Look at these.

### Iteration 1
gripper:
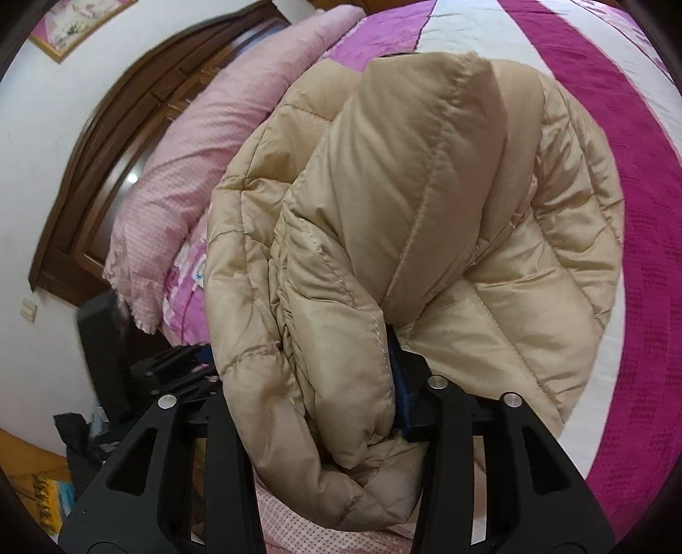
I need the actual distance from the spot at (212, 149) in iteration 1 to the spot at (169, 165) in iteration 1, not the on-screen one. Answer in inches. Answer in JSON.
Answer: {"result_in": 4.9}
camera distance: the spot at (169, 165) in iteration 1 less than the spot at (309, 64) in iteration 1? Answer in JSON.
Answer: {"result": true}

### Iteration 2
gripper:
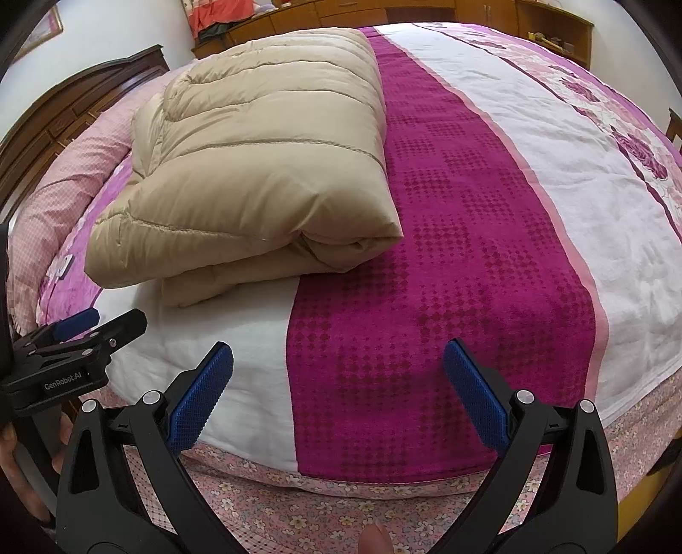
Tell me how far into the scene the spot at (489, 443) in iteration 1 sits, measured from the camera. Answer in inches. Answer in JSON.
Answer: {"result_in": 2.3}
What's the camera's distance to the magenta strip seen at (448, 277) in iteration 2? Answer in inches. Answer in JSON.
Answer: {"result_in": 5.4}
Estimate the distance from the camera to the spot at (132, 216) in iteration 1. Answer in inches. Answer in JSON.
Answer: {"result_in": 20.0}
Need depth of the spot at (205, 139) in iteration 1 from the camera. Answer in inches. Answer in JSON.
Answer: {"result_in": 22.5}
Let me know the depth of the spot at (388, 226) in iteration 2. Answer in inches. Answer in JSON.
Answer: {"result_in": 4.4}
